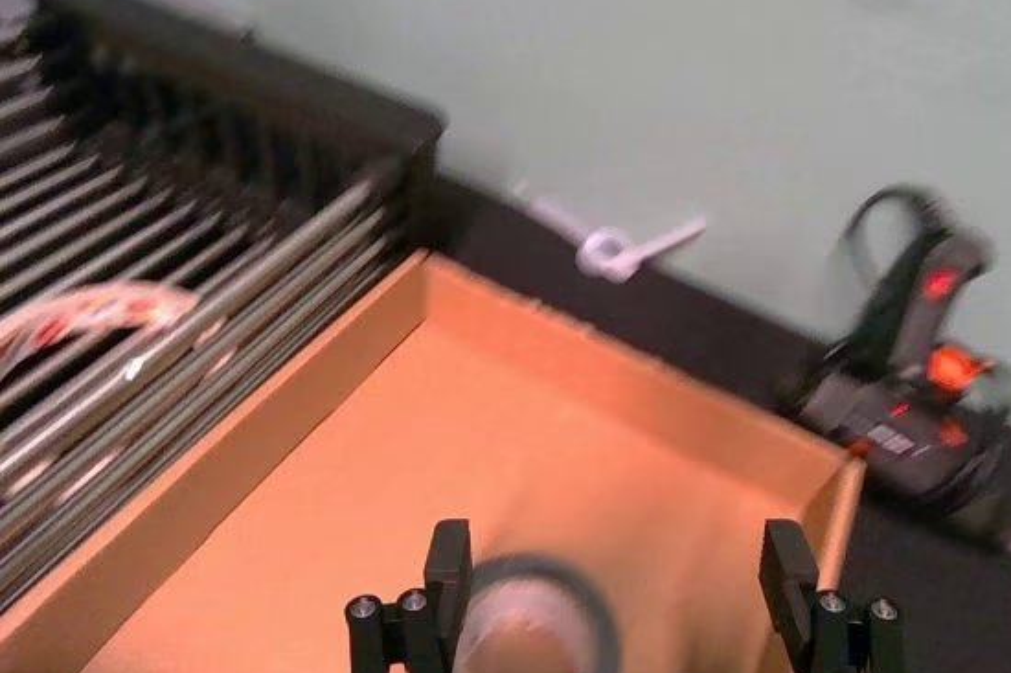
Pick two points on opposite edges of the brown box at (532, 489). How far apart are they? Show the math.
True size ≈ 24.8 cm
Edges: (98, 531), (845, 460)
Size in the image = √((845 - 98)² + (531 - 460)²) = 750 px
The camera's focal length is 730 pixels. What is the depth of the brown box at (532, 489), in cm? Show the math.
Distance from the camera = focal length · true size / size in the image = 730 · 24.8 / 750 = 24.1 cm
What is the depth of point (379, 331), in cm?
30.5
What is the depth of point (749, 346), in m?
0.36
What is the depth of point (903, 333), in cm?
29.0
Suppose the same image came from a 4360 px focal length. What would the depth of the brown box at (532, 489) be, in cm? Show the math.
Distance from the camera = focal length · true size / size in the image = 4360 · 24.8 / 750 = 144.2 cm
